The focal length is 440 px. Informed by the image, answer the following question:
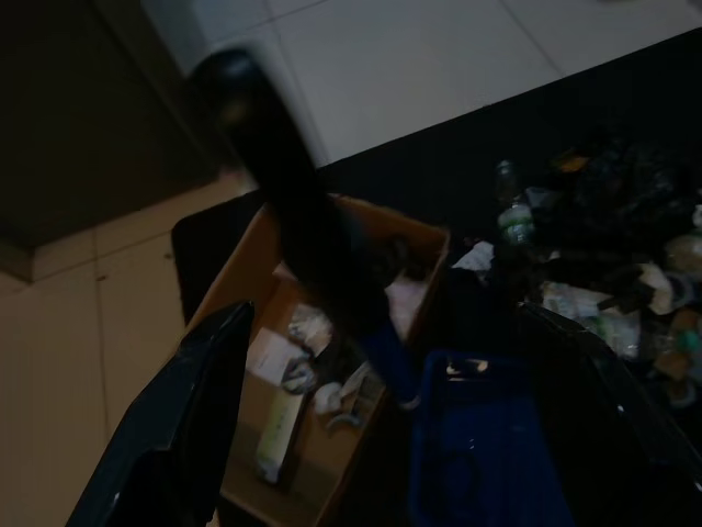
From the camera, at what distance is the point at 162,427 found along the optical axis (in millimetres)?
67

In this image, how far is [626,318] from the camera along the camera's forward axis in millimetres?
582

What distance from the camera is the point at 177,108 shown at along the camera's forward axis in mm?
681

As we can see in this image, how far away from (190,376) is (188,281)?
0.678 meters

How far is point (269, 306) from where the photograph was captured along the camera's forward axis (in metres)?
0.669

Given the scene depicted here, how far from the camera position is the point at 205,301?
556 millimetres

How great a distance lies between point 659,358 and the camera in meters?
0.556

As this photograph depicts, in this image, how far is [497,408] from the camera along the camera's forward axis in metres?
0.574

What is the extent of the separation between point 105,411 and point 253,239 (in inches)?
14.09

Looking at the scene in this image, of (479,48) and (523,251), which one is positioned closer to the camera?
(523,251)

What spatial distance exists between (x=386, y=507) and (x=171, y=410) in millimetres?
558

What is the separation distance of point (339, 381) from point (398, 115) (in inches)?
19.02

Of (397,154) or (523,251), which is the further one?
(397,154)

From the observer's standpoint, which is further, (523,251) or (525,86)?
(525,86)

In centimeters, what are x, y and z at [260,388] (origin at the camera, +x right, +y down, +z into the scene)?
(-12.6, 17.2, 61.1)

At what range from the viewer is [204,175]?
2.599ft

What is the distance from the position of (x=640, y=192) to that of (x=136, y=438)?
0.690m

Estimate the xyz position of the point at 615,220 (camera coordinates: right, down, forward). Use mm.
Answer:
(359, -61, 584)

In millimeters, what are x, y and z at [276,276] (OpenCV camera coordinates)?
(-115, 17, 682)

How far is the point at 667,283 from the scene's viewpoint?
0.589 metres

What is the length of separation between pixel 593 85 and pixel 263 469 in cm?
82.1
